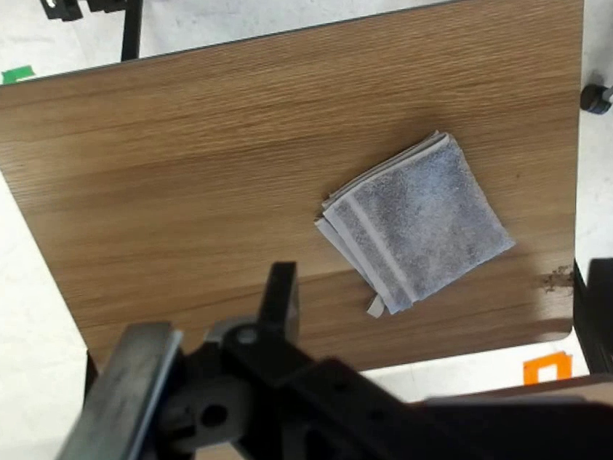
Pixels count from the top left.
**Question:** The spot at (x=22, y=359) closer than the spot at (x=371, y=348)?
**Answer:** No.

**Question:** Which of the spot at (x=153, y=14) and the spot at (x=291, y=207) is at the front, depth-wise? Use a full sentence.
**Answer:** Weighing the spot at (x=153, y=14) against the spot at (x=291, y=207) for camera distance, the nearer is the spot at (x=291, y=207).

**Question:** distance from camera to the spot at (x=331, y=293)? Use a full sentence.
**Answer:** The distance between the camera and the spot at (x=331, y=293) comes out to 691 millimeters.

**Question:** What's the z-distance of the spot at (x=335, y=205) from the camera? Use a full sentence.
**Answer:** From the viewpoint of this photo, the spot at (x=335, y=205) is 609 millimeters away.

**Question:** How far is the spot at (x=145, y=108) from where the picture was taken? Use a full sentence.
**Answer:** In this image, the depth of the spot at (x=145, y=108) is roughly 574 millimeters.

**Question:** Estimate the true distance between the spot at (x=371, y=348) and the spot at (x=22, y=359). Use a full sentence.
**Answer:** Taking depth into account, the spot at (x=371, y=348) and the spot at (x=22, y=359) are 1403 millimeters apart.

